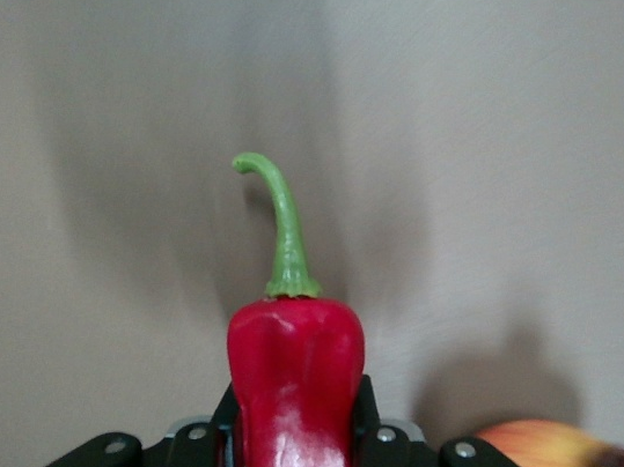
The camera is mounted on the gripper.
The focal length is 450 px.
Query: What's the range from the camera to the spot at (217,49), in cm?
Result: 16.4 centimetres.
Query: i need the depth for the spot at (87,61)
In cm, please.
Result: 16.9 centimetres.
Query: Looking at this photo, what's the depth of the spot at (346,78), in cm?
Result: 16.2 centimetres.
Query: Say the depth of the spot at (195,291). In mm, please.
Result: 179 millimetres.
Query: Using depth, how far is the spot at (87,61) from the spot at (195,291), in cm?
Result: 9.4 centimetres.
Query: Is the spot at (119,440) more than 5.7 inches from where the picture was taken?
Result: No.
